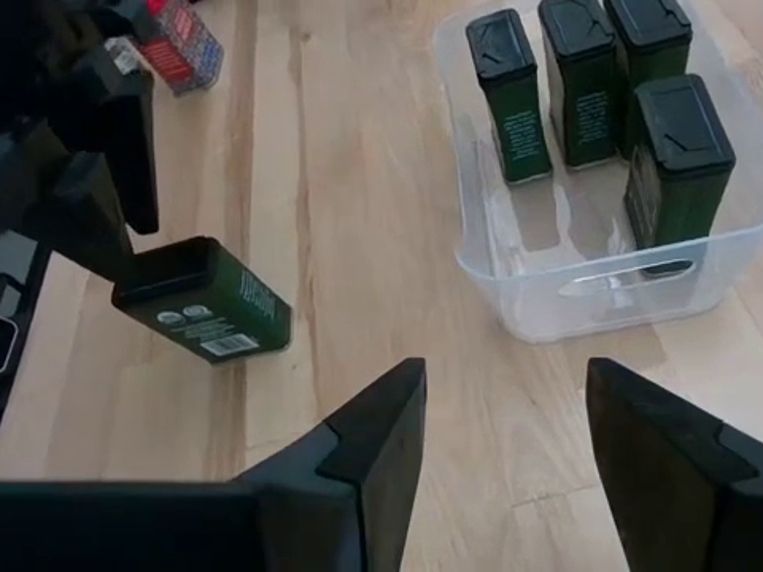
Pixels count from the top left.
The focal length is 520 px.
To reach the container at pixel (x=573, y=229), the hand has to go right.
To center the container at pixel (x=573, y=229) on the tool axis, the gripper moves 5.9 cm right and 2.0 cm down.
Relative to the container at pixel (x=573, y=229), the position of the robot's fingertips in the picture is lower.
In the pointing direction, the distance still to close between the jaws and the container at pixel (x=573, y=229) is 20.6 cm.
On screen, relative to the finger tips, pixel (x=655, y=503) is lower.
